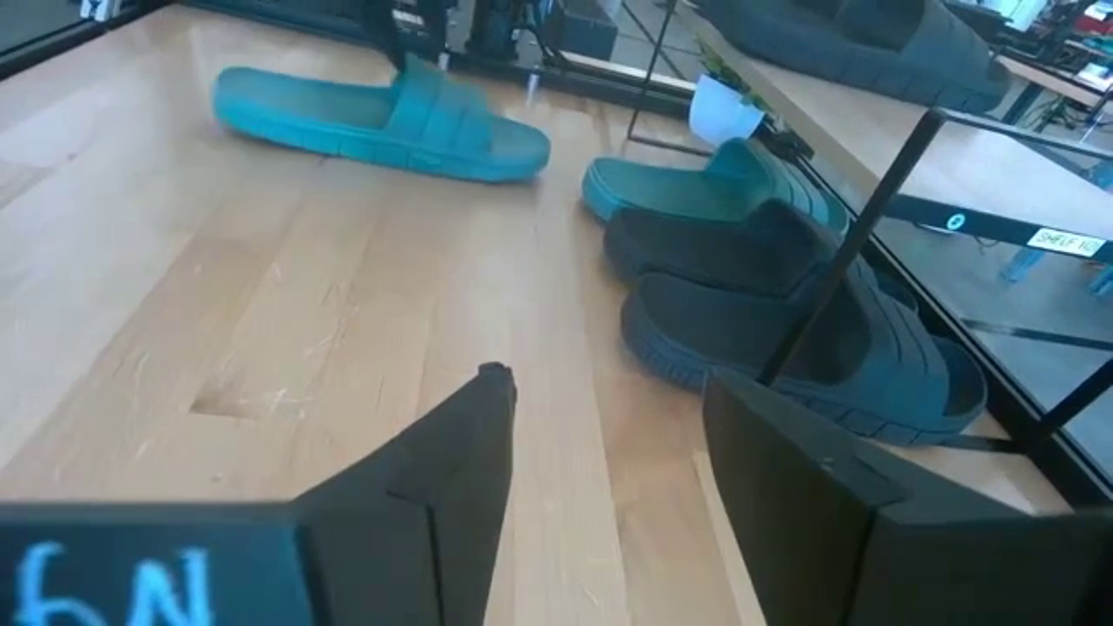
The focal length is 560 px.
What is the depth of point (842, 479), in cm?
6.4
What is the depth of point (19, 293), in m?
0.275
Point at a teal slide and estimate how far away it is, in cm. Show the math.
Location: (419, 124)
Endpoints: (218, 78), (546, 139)
Size in the image = √((546 − 218)² + (139 − 78)²) = 334 px
Real size ≈ 26.1 cm
Distance = focal length × real size ÷ size in the image = 560 × 26.1 ÷ 334 = 43.8 cm
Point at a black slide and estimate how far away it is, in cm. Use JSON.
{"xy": [894, 49], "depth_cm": 39.2}
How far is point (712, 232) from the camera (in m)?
0.433
